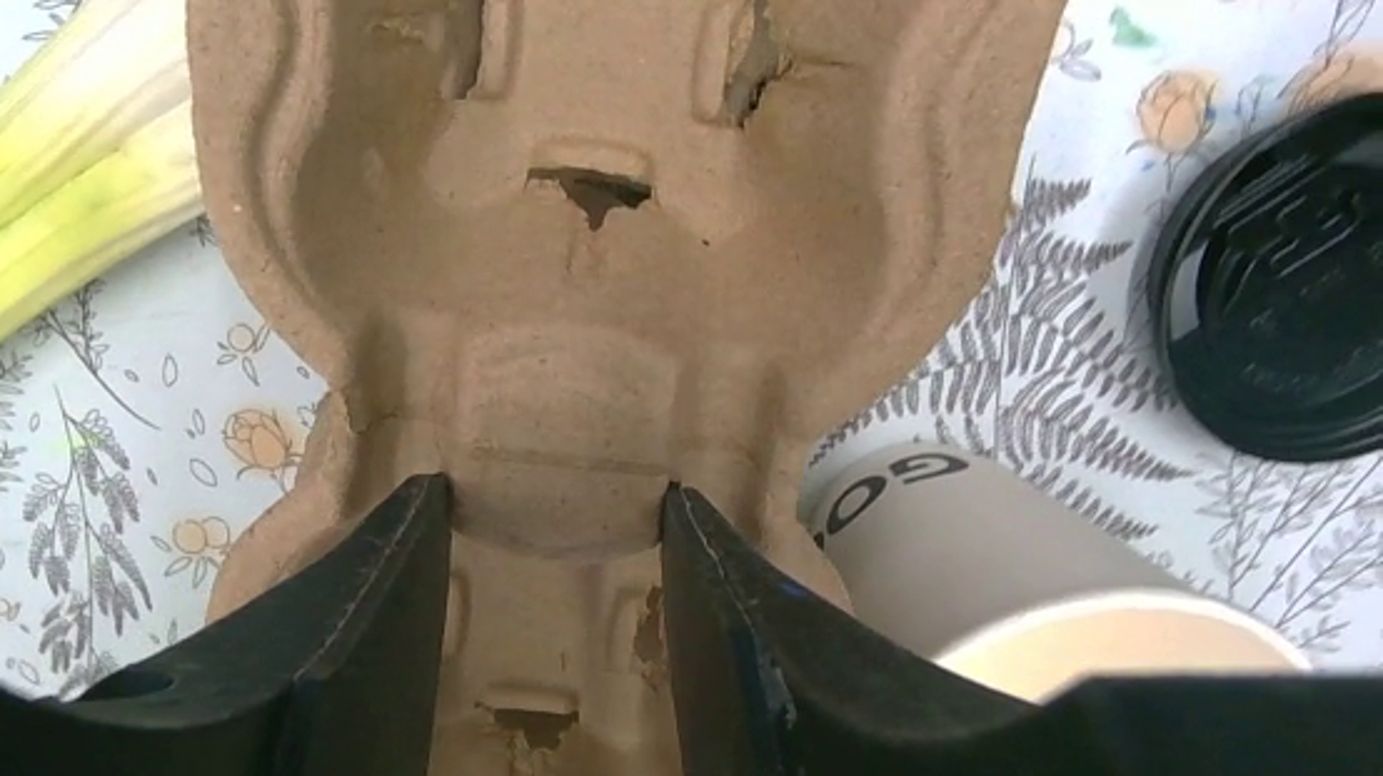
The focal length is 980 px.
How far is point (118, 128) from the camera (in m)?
0.215
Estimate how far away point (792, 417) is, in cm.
13.9
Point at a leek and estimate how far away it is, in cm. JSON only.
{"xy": [71, 173], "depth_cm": 22.2}
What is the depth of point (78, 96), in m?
0.211
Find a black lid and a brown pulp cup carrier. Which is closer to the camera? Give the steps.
Black lid: pixel (1269, 253), depth ≈ 23.6 cm
Brown pulp cup carrier: pixel (615, 98), depth ≈ 16.1 cm
Depths: 16.1 < 23.6
Closer to the camera: brown pulp cup carrier
